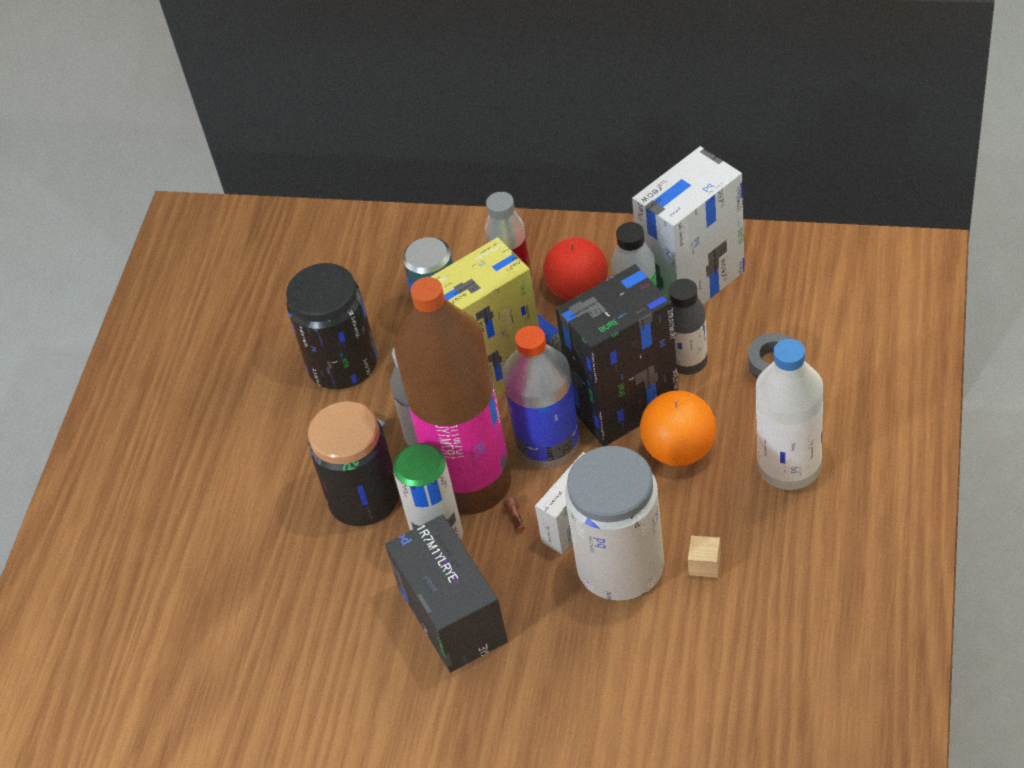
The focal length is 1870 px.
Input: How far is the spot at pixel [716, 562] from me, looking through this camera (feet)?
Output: 6.1 feet
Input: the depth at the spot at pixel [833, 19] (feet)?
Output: 7.1 feet
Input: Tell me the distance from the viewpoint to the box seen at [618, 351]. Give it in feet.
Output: 6.2 feet
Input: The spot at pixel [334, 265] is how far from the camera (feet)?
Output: 6.7 feet
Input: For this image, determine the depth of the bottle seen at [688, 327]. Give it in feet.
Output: 6.5 feet
